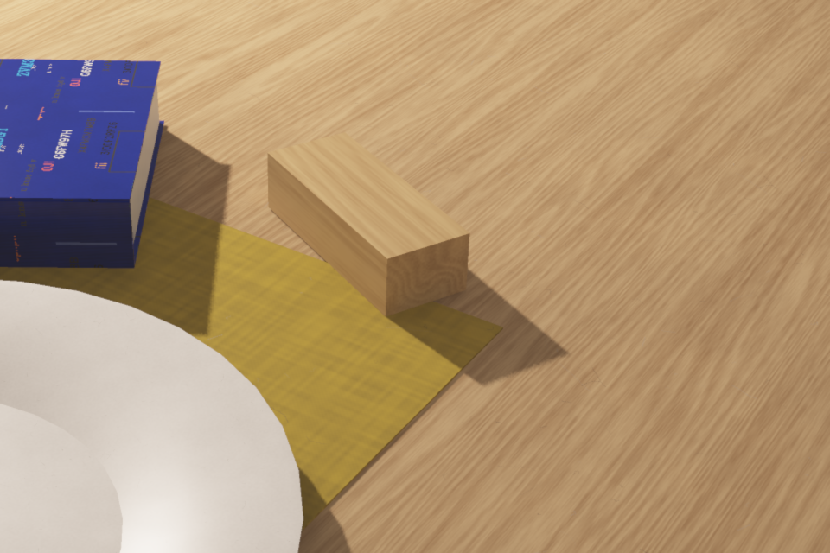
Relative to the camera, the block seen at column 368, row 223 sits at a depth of 548 mm.
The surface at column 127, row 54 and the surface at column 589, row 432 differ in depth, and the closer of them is the surface at column 589, row 432.
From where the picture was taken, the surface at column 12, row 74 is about 628 mm away.
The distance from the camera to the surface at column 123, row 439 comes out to 468 mm.
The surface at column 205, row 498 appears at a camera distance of 441 mm.
